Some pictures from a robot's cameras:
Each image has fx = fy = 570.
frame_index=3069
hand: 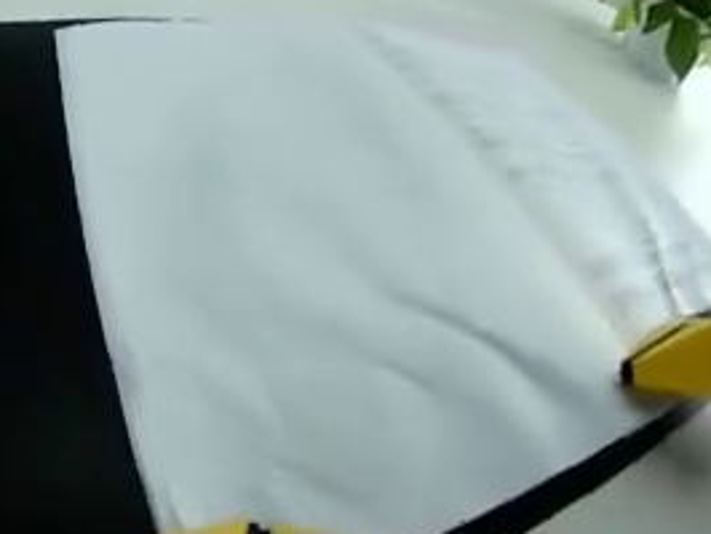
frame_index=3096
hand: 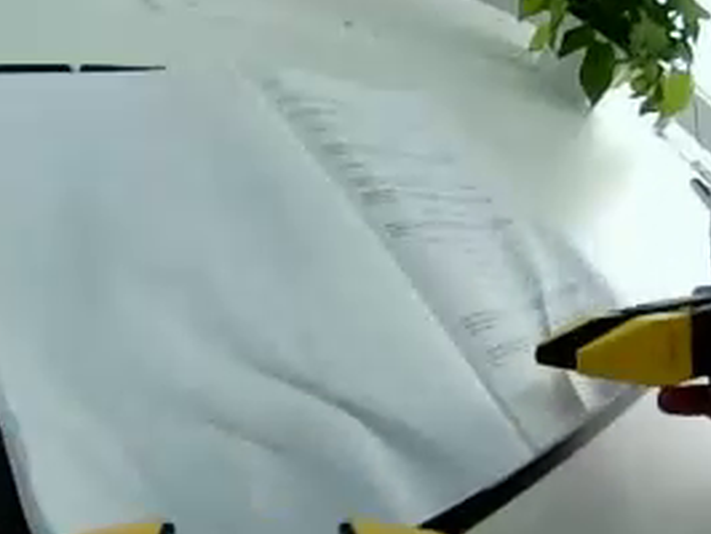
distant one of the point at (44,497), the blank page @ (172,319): blank page @ (172,319)
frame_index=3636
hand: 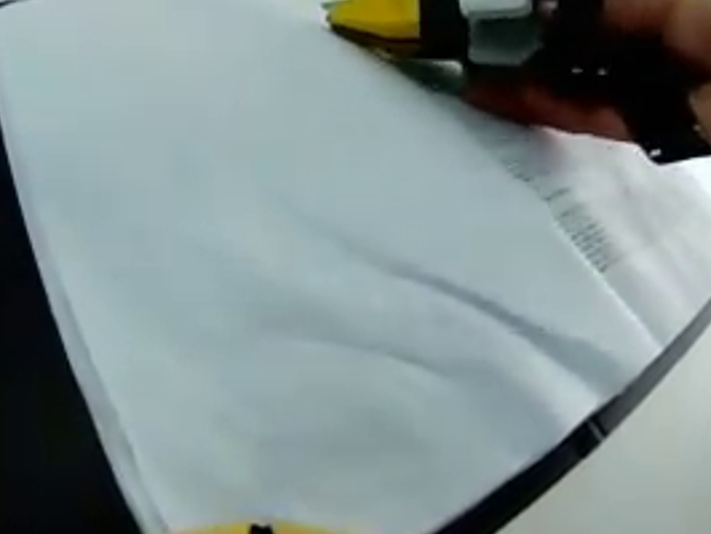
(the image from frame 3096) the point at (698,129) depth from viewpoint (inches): 80.4
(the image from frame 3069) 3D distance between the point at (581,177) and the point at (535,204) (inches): 2.8
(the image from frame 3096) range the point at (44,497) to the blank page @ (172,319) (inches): 3.3
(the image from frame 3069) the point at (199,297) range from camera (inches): 6.4
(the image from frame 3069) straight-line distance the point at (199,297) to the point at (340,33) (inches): 9.9
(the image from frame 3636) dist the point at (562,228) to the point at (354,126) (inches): 3.9
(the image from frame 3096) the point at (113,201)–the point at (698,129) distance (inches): 97.6
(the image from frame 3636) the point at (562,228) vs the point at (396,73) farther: point at (396,73)
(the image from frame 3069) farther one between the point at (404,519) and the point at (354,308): point at (354,308)
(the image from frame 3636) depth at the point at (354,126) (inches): 9.1
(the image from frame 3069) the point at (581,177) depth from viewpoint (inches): 12.4
